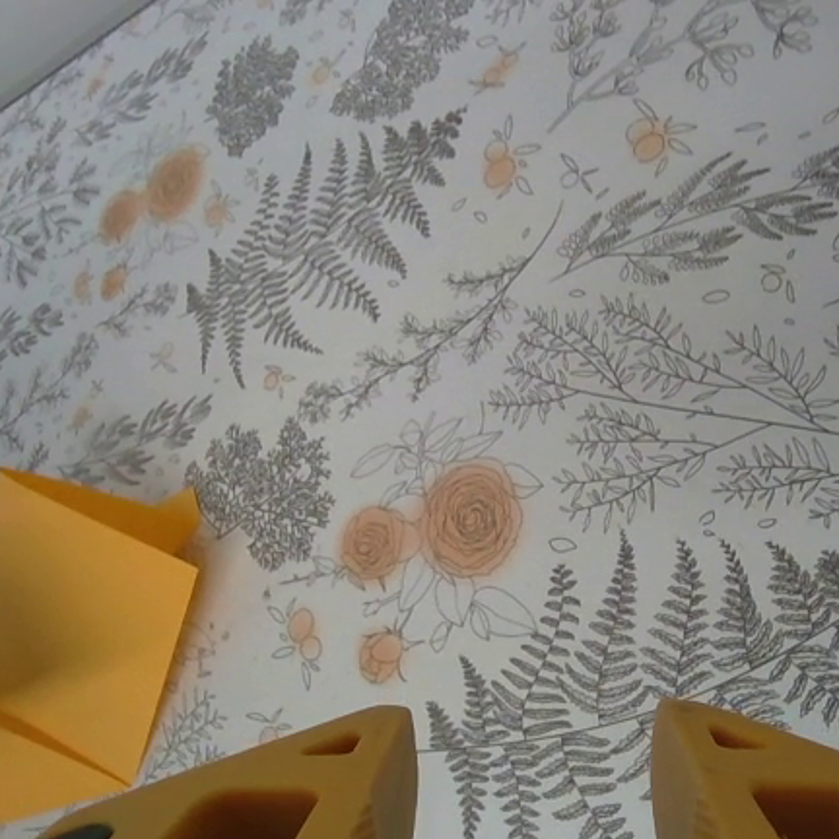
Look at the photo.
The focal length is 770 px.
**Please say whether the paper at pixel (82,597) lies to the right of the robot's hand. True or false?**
false

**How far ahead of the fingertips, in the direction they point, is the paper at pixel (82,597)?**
approximately 17.6 cm

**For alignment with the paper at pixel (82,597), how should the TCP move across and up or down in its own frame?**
17.6 cm left, 10.7 cm down

